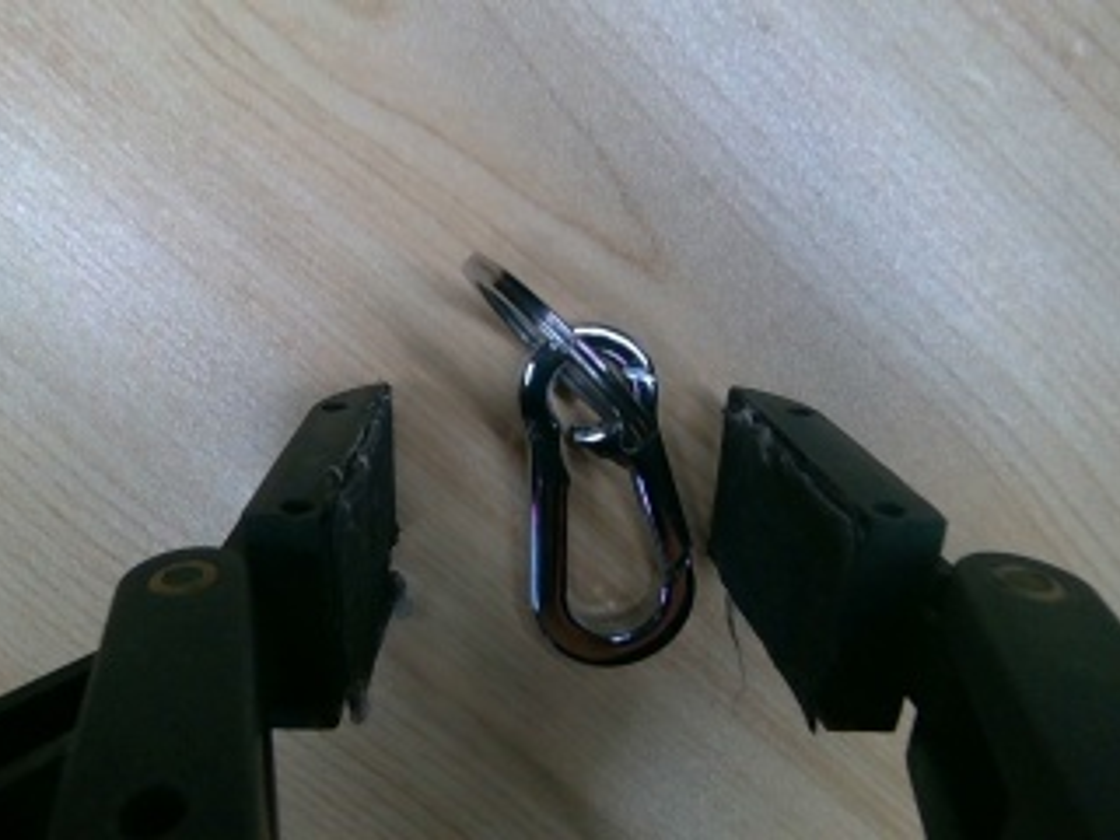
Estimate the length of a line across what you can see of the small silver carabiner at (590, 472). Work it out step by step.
Actual size ≈ 5.1 cm
Endpoints: (561, 318), (627, 662)
Size in the image = √((627 - 561)² + (662 - 318)²) = 350 px
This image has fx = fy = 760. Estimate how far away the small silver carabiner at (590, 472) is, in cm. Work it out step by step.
Distance from the camera = focal length · actual size / size in the image = 760 · 5.1 / 350 = 11.1 cm
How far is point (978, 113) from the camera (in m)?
0.102
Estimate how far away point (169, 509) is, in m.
0.109
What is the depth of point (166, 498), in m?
0.108
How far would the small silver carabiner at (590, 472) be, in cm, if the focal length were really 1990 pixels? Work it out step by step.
Distance from the camera = focal length · actual size / size in the image = 1990 · 5.1 / 350 = 29.0 cm
